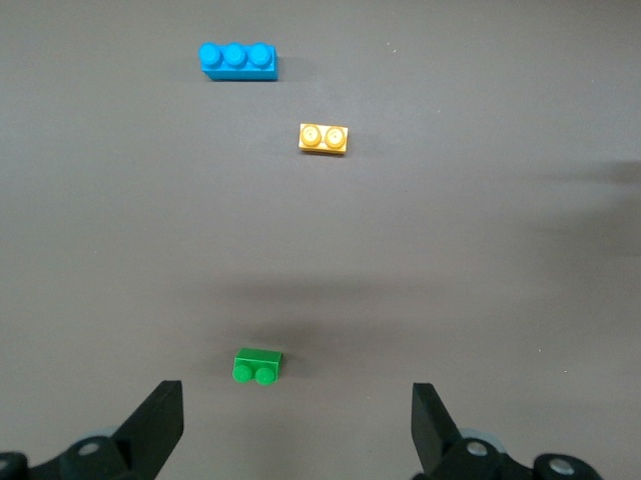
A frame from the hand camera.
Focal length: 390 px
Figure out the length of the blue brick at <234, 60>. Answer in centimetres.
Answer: 9.3 cm
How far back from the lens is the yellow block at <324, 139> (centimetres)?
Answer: 49.9 cm
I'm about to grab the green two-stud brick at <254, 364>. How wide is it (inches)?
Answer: 2.5 in
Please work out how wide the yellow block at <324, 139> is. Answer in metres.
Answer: 0.033 m
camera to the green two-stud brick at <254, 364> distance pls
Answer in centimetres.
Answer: 54.5 cm
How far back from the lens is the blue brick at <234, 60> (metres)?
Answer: 0.478 m
